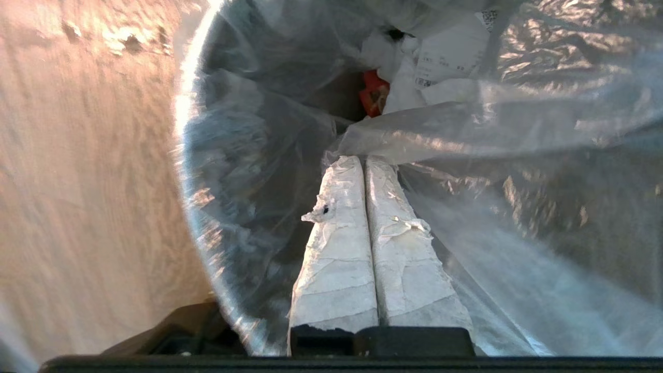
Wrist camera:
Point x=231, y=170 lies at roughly 12 cm from the camera.
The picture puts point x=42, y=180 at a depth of 66 cm.
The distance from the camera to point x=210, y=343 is 37 cm.
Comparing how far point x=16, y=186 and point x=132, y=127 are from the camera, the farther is point x=16, y=186.
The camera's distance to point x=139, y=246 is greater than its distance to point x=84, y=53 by 14 cm.
